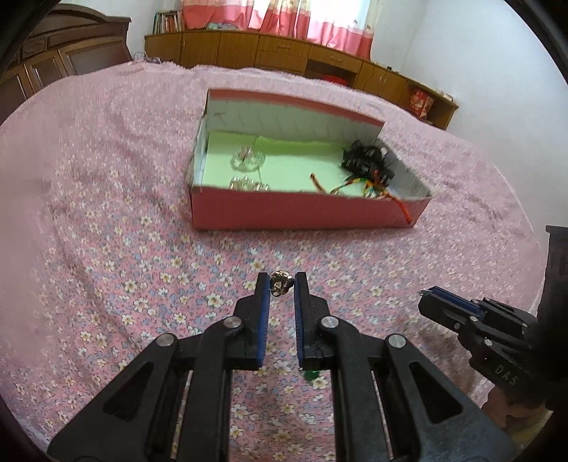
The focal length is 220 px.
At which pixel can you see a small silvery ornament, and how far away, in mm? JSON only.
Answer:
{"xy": [280, 282], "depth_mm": 120}

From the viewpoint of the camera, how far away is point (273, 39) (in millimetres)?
1461

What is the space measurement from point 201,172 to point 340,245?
16.8 cm

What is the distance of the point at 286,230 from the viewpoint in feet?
0.65

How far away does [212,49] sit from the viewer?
1.43m

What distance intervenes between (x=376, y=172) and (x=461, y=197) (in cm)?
28.1

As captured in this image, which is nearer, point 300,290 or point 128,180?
point 300,290

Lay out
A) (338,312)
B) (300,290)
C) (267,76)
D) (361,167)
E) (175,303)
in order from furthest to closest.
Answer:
(267,76), (361,167), (338,312), (175,303), (300,290)

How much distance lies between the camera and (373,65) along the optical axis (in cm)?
165.5

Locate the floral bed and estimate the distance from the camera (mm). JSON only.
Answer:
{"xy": [106, 248], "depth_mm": 142}

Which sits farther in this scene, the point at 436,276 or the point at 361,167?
the point at 361,167

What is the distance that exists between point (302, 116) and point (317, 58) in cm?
206.4

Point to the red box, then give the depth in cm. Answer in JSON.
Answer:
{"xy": [302, 213], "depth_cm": 18.1}

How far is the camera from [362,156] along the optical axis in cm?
27.9

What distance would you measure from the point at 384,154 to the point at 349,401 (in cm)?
34.2

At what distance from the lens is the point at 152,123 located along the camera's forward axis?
293 mm

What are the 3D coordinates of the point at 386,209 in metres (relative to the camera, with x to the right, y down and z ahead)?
(0.106, -0.018, 0.199)

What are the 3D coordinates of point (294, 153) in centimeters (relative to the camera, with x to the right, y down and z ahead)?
(2.1, -10.4, 29.5)

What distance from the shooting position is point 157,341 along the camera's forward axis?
2.42 inches

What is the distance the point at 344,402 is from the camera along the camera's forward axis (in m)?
0.04
